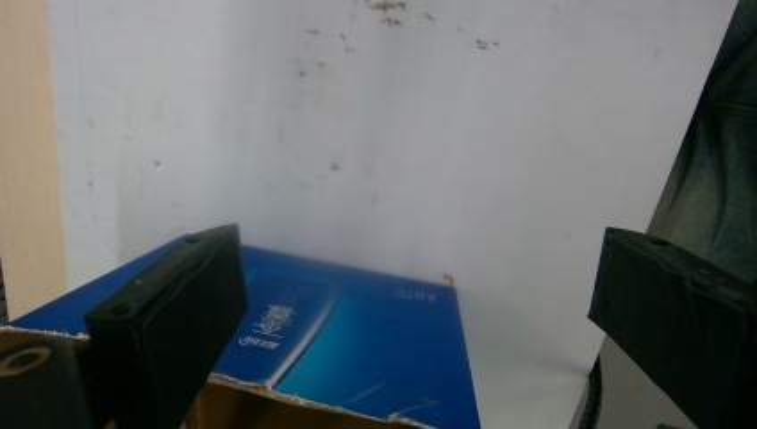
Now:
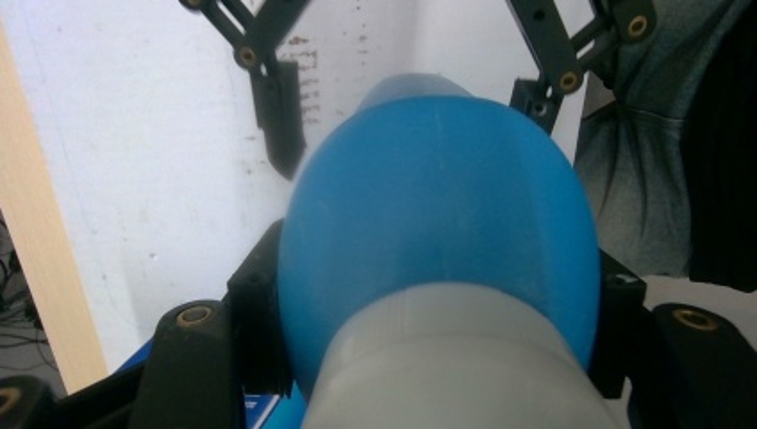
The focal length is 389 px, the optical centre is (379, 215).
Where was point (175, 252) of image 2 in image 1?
[187, 164]
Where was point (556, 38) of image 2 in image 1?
moved
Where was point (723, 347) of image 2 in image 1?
on the gripper
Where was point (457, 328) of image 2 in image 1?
moved
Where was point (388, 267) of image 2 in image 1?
moved
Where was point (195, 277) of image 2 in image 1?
[204, 200]
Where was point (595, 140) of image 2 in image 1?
hidden
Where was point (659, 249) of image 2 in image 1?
[728, 260]
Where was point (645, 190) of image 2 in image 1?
[724, 190]
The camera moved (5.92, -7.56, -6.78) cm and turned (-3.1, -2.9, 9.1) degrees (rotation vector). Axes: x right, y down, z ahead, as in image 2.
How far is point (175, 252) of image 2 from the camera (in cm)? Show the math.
Match in image 1: (187, 164)
Lens distortion: small
With the camera's turn undone = (187, 164) rotated by (3.1, 2.9, -9.1) degrees = (203, 173)
Parallax in y = 173 - 252 = -79 px
Pixels from centre = 173 - 215 = -42 px
Depth = (focal length × move down - pixels from centre × move ahead) / parallax = (389 × (-7.56) - (-42) × (-6.78)) / (-79) = (-2940.84 - 284.76) / (-79) = -3225.6 / (-79) = 40.8 cm
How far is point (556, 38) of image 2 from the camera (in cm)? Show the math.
Match in image 1: it moved, so can't triangulate
Depth ≈ 9.7 cm
